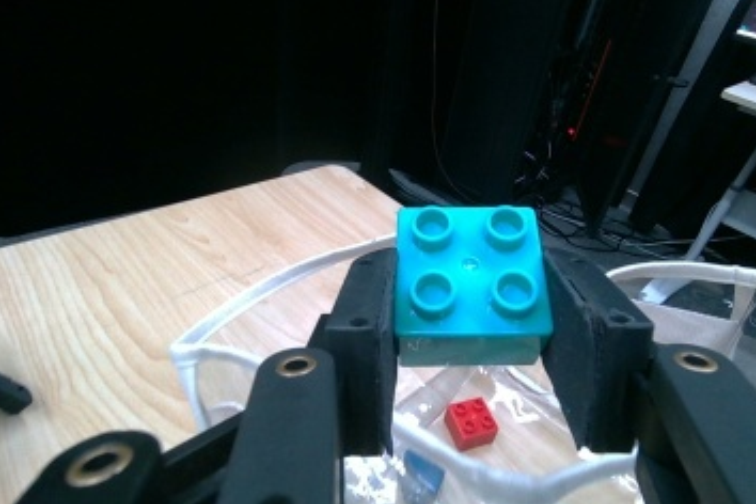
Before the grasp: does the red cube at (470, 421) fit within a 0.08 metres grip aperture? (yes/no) yes
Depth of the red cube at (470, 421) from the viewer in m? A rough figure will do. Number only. 0.36
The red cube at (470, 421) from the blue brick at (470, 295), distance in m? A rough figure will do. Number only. 0.29
